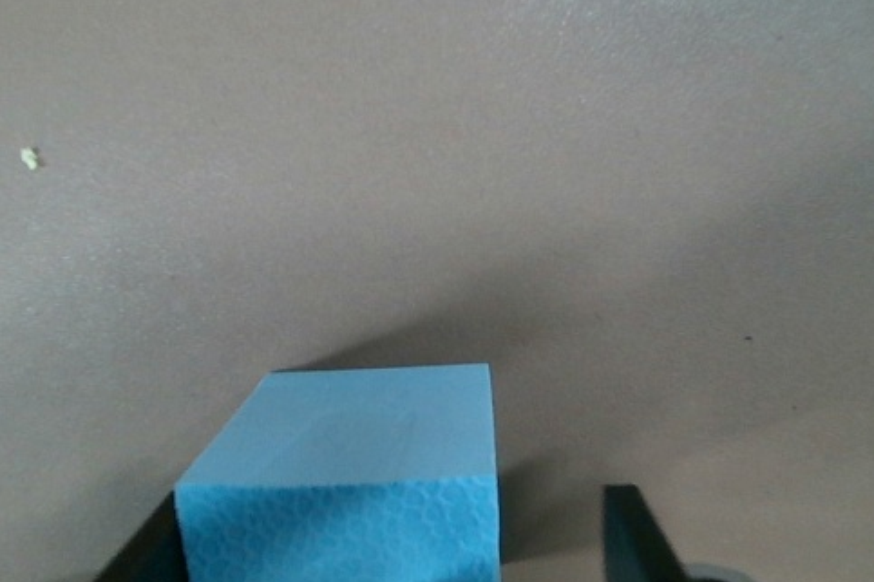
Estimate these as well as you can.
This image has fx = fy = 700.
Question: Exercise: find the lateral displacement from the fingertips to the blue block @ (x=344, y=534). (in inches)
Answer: left 0.3

